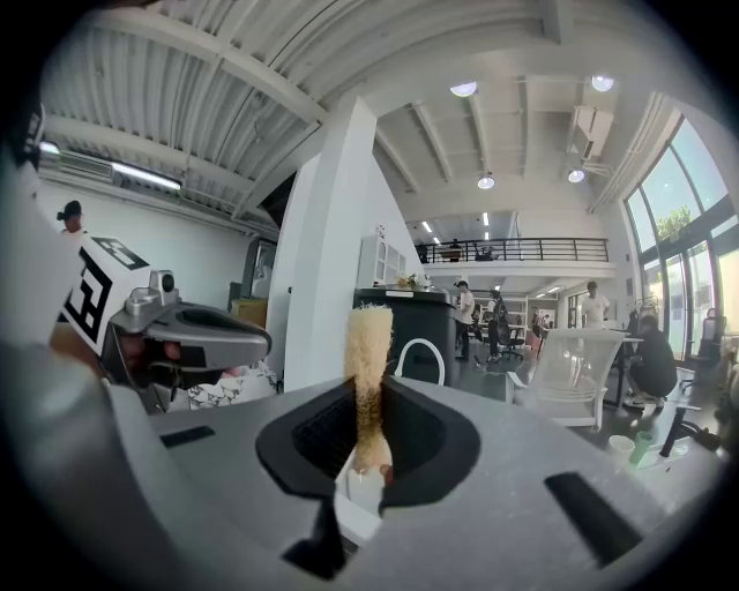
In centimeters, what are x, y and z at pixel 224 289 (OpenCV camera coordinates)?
(-318.8, 0.0, 305.6)

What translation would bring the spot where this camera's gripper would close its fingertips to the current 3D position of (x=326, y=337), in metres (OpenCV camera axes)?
(-0.205, 0.165, 0.642)

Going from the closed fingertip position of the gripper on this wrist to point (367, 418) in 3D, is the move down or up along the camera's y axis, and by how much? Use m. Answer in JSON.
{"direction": "down", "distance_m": 0.028}

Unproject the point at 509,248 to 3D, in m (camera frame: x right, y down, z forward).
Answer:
(4.615, -1.371, 4.940)

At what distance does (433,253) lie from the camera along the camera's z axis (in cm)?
640.3

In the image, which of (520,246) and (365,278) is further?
(520,246)

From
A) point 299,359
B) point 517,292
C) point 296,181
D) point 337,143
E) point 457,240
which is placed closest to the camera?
point 299,359

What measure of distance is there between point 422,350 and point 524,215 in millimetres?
6771

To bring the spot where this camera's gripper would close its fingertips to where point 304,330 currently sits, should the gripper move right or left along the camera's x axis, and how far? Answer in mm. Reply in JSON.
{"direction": "left", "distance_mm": 294}

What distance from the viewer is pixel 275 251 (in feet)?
7.386

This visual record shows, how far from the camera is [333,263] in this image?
2.544 feet

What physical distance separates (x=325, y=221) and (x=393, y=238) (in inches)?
95.74

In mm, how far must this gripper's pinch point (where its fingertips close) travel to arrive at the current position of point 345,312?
759

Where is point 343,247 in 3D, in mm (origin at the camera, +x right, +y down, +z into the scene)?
(-146, -203, 826)

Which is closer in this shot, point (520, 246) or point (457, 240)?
point (520, 246)

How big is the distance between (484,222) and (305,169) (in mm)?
6168

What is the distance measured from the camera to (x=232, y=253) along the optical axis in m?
3.172

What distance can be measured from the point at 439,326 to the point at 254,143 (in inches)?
101.81

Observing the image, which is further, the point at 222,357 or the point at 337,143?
the point at 337,143

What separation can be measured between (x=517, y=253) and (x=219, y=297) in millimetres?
8339

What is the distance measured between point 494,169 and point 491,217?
5.539ft

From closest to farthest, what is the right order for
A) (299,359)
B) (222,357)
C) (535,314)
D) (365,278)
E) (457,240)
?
1. (222,357)
2. (299,359)
3. (365,278)
4. (535,314)
5. (457,240)

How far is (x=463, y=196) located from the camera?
5.340 meters

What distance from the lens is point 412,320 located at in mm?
825

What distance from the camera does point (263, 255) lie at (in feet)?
6.971

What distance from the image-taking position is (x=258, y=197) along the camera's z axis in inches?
86.67

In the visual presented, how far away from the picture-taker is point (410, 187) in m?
6.129
